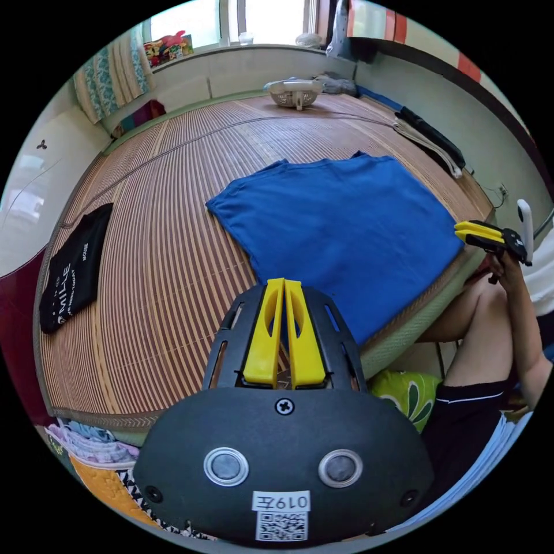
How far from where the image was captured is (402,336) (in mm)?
258

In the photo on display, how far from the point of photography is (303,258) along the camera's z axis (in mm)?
267

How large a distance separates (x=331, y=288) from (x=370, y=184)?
32.1 cm

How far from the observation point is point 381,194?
0.336m

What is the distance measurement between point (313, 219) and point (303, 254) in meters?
0.082

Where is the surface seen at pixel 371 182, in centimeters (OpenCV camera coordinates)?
(24.6, -27.0, 34.7)

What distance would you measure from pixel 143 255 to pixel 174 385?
0.896 ft

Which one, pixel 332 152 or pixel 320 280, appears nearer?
pixel 320 280

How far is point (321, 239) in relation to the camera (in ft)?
0.936

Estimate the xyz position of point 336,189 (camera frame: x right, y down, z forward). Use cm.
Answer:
(12.8, -21.5, 32.8)

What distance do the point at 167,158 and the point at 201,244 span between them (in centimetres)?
50.1

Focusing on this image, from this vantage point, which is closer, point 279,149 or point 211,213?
point 211,213

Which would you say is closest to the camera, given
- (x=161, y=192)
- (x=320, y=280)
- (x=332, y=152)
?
(x=320, y=280)

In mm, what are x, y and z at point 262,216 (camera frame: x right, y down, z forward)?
(-34, -123, 285)

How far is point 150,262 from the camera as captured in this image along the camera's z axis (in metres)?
0.275

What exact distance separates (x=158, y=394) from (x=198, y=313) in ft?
0.570

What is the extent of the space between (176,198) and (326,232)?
1.220 ft

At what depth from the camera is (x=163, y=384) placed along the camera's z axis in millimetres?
203

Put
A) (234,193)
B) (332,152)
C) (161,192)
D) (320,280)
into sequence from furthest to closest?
(332,152), (161,192), (234,193), (320,280)

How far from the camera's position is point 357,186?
1.105ft

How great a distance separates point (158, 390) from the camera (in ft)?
0.647

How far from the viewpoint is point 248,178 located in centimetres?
30.6
